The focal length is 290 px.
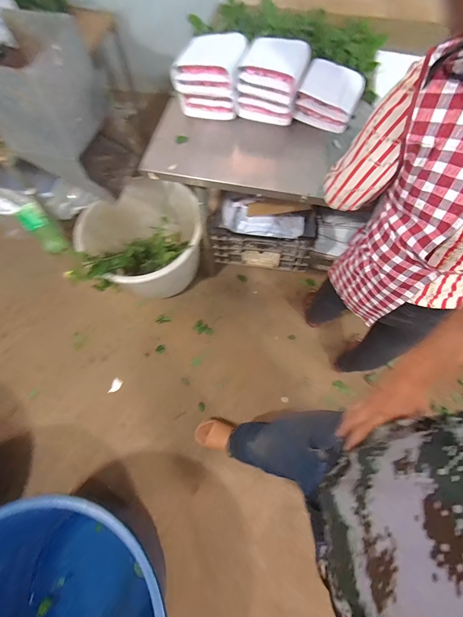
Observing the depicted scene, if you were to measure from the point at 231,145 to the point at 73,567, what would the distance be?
1613 millimetres

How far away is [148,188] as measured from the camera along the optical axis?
1.35 metres

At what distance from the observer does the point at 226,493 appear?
3.941 ft

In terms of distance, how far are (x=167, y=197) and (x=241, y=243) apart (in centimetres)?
53.9

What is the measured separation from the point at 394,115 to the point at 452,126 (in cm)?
8.6

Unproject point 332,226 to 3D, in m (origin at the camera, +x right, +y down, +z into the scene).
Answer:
(0.419, -0.339, 1.204)

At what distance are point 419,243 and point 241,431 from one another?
2.572ft

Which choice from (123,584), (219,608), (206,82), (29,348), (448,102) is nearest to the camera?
(448,102)

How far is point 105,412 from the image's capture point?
4.242ft

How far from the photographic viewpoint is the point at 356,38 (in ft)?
3.18

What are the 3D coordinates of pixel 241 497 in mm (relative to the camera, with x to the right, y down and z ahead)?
(41, 777, 1194)

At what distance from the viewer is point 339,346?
140.9 centimetres

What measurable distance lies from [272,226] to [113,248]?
0.79 metres

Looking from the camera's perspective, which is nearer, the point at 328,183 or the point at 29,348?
the point at 328,183

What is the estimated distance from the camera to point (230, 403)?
1.31m

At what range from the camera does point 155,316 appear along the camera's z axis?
1467 millimetres

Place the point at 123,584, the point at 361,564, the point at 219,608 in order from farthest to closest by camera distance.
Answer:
the point at 123,584, the point at 219,608, the point at 361,564

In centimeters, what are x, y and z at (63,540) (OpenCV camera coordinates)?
(-64.5, 88.9, 111.4)

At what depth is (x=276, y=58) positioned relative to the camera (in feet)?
3.08

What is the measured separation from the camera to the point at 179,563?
3.431 feet

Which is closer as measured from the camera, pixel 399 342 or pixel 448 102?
pixel 448 102

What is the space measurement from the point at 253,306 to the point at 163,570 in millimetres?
1092

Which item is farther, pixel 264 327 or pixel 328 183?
pixel 264 327
